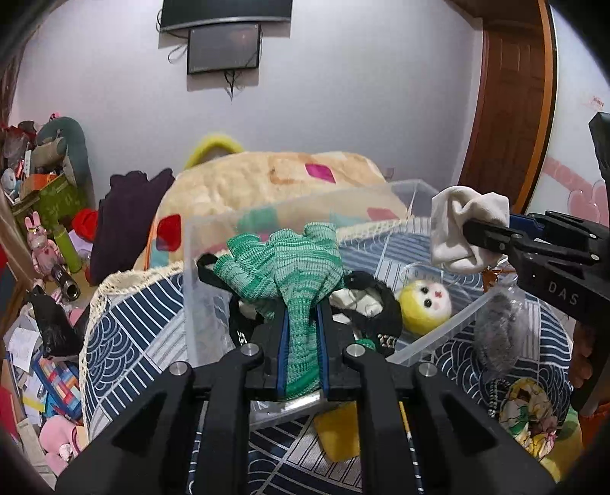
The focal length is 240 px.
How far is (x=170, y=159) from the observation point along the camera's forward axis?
119.4cm

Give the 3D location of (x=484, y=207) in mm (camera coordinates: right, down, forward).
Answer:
(124, -27, 126)

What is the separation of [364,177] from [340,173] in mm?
87

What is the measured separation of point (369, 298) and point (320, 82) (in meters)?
1.463

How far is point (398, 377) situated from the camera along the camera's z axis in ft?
0.220

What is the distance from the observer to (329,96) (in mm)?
1255

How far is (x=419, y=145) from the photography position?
1662 millimetres

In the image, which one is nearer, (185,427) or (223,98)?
(185,427)

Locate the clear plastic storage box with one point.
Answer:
[438, 338]

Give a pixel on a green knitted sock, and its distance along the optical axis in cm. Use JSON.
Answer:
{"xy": [293, 262], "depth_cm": 12.0}

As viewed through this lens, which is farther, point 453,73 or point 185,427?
point 453,73

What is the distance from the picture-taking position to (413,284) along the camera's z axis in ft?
0.590

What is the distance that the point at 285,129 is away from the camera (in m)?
1.324

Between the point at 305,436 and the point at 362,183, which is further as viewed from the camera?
the point at 362,183

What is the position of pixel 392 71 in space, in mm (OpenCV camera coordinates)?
(607, -1219, 1212)

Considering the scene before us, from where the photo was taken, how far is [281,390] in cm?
6.5

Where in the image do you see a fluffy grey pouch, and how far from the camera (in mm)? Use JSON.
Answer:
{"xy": [495, 335], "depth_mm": 124}

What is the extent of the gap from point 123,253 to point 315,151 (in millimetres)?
1317

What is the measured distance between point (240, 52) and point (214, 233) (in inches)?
49.74

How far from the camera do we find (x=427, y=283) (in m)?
0.174
